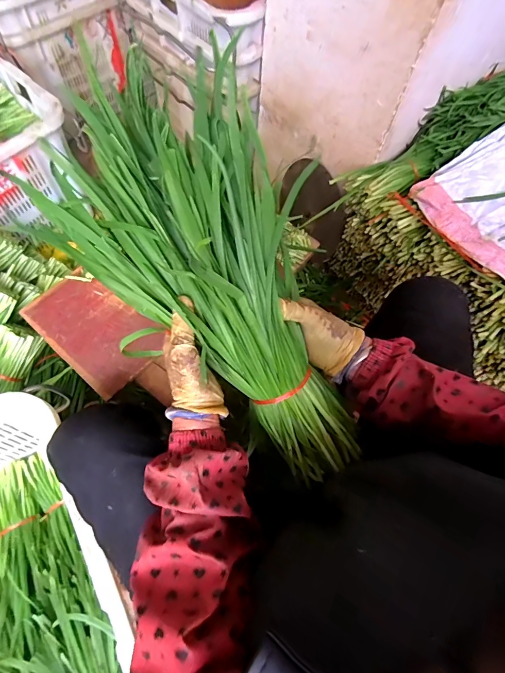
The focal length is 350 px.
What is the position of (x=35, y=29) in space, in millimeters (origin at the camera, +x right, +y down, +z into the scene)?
(-564, -800, 858)

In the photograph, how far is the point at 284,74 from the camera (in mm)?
770

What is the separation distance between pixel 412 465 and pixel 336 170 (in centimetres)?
71.7

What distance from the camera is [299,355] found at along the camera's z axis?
0.394m

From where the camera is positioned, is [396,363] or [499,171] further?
[499,171]

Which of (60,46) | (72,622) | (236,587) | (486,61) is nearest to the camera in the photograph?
(236,587)

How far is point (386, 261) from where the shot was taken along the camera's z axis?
2.454ft

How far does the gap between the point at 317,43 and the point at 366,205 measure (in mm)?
328

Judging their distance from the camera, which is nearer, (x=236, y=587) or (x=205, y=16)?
(x=236, y=587)

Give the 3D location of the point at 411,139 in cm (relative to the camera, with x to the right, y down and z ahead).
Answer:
(34.5, -42.9, 76.0)

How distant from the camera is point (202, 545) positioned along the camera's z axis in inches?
11.68

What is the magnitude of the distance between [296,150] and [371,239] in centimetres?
32.0

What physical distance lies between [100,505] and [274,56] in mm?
916

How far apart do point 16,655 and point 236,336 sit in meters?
0.551

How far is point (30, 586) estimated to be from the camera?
519mm

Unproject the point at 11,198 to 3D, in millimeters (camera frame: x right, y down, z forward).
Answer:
(-565, -325, 782)

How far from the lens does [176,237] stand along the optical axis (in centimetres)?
33.7

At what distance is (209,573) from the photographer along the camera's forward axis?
0.282 meters

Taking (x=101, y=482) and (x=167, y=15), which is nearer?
(x=101, y=482)

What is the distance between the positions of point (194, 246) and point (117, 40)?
1114 millimetres

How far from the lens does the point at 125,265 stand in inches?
13.61

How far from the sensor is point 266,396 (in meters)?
0.390

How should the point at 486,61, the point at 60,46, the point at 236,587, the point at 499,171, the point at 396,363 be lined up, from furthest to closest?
the point at 60,46 → the point at 486,61 → the point at 499,171 → the point at 396,363 → the point at 236,587
